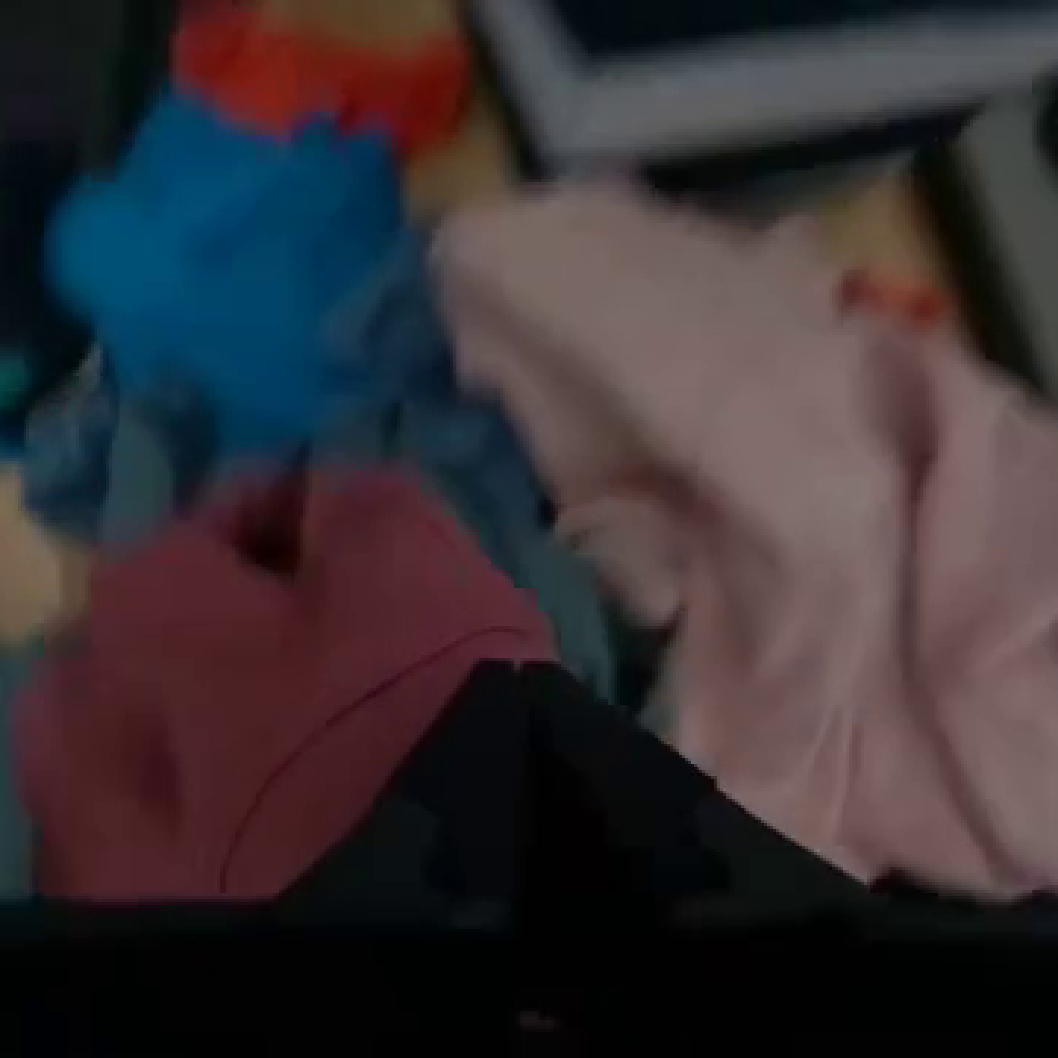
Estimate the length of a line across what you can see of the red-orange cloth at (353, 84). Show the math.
Actual size ≈ 14.7 cm
Edge pixels: (175, 57), (462, 101)
Size in pixels = sqrt((462 - 175)^2 + (101 - 57)^2) = 290 px
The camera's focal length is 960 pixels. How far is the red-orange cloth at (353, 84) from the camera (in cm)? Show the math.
Distance from the camera = focal length * actual size / size in pixels = 960 * 14.7 / 290 = 48.7 cm
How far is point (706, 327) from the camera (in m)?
0.372
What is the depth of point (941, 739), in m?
0.396
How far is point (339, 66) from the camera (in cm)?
48.4
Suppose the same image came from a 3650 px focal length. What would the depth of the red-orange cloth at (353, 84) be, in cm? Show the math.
Distance from the camera = focal length * actual size / size in pixels = 3650 * 14.7 / 290 = 185.0 cm
